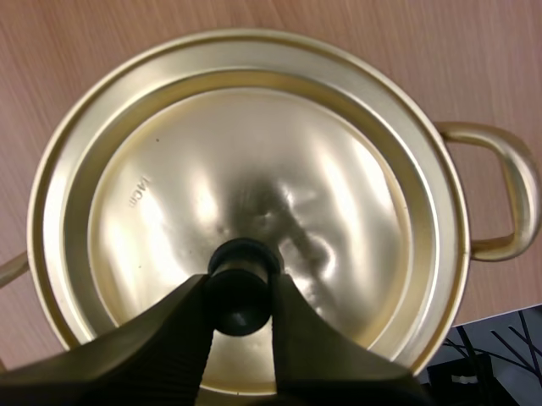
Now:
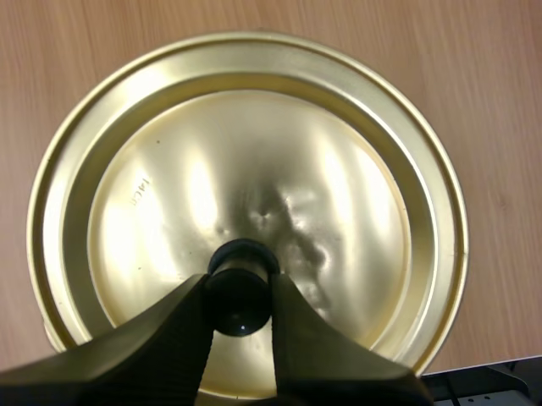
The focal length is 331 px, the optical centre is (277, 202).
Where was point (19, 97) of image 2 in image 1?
out of view
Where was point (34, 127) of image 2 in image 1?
out of view
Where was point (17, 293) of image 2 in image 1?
out of view
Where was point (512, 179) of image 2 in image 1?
out of view
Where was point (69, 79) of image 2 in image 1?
out of view
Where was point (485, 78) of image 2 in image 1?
out of view
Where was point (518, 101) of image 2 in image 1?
out of view
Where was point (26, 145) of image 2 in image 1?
out of view
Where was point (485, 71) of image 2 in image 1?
out of view
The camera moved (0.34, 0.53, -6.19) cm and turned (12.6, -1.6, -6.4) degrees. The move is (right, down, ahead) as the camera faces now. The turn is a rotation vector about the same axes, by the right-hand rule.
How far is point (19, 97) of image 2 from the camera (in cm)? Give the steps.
Same point in image 1: out of view, so can't triangulate
Estimated depth ≈ 26.9 cm
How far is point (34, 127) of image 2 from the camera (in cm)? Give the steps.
Same point in image 1: out of view, so can't triangulate
Estimated depth ≈ 27.0 cm
